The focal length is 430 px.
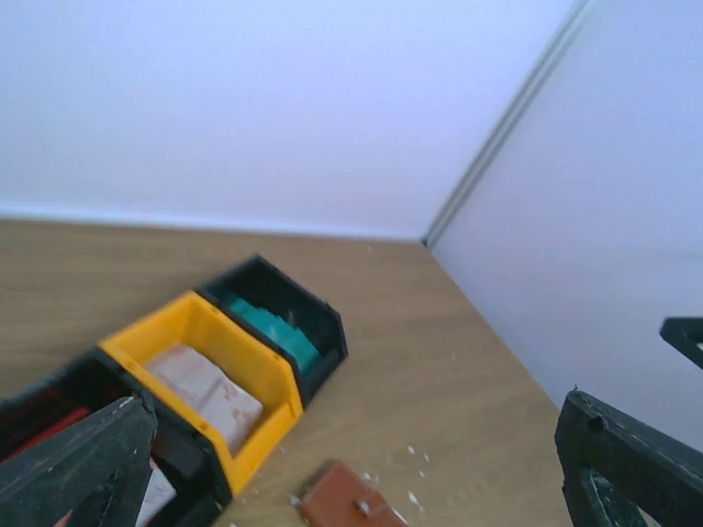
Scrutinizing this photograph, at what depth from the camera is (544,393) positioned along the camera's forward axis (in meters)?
0.760

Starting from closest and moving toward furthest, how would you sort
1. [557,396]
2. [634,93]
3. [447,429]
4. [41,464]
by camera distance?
[41,464]
[447,429]
[634,93]
[557,396]

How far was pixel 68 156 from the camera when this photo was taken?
1.775 feet

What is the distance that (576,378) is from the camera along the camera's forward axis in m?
0.765

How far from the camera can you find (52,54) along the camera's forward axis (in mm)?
460

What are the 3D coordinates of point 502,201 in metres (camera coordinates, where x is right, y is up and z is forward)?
(0.317, 0.138, 0.892)

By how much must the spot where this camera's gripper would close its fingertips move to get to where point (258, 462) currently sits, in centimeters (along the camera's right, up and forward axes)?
(-8.9, -15.4, 32.0)

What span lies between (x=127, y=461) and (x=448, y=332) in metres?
0.730

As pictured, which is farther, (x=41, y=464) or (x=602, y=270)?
(x=602, y=270)

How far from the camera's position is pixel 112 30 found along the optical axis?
18.46 inches

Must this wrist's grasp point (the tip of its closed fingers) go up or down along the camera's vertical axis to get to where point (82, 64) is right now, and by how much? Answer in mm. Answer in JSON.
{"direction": "up", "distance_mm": 264}

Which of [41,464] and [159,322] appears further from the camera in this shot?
[159,322]

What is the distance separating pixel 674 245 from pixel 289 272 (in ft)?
1.965

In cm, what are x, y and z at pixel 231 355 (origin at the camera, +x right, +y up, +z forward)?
(-13.3, -9.8, 48.2)

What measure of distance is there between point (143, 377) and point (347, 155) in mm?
510

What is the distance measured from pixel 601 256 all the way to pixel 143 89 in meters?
0.745

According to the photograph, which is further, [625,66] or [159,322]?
[625,66]

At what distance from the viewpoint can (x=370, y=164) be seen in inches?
31.33

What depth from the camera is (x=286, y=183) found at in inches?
28.96

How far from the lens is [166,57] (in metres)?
0.513

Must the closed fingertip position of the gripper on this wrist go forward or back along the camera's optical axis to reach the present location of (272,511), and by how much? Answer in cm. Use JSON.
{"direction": "forward", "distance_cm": 32.2}

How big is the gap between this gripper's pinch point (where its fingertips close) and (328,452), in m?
0.435

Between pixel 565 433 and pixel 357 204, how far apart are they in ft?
2.576

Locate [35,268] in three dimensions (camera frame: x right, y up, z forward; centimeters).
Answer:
(-37.3, 0.0, 50.6)

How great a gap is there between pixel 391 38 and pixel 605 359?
627mm

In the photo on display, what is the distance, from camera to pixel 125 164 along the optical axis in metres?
0.582

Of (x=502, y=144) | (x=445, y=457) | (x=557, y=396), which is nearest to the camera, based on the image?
(x=445, y=457)
